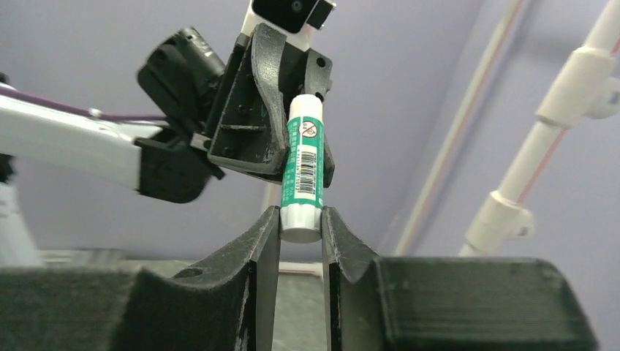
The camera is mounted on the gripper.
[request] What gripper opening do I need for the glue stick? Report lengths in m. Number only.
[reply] 0.018
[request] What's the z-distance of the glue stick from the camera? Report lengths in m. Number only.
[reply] 0.143
